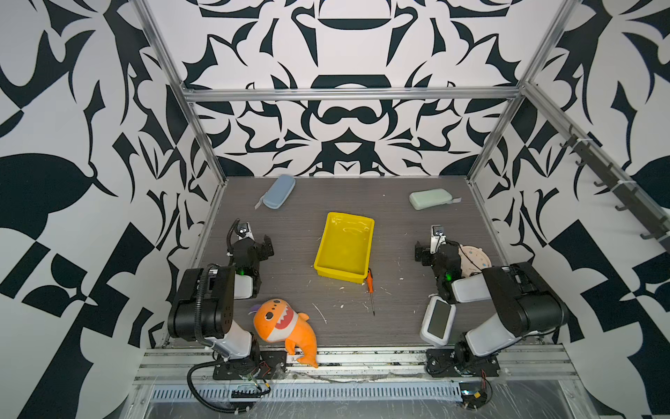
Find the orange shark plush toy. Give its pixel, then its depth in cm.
(275, 321), 74.6 cm
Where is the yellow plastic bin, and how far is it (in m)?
(344, 254), 0.979 m
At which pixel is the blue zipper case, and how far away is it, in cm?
(276, 195), 113.9 cm
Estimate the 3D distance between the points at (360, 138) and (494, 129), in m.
0.540
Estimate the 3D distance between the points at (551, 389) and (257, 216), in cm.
109.2
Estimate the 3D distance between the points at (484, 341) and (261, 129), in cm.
101.4
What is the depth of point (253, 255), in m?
0.760
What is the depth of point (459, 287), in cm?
67.9
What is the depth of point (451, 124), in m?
1.074
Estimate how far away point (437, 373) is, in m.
0.714
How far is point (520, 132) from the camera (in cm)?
97.9
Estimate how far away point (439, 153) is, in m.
1.180
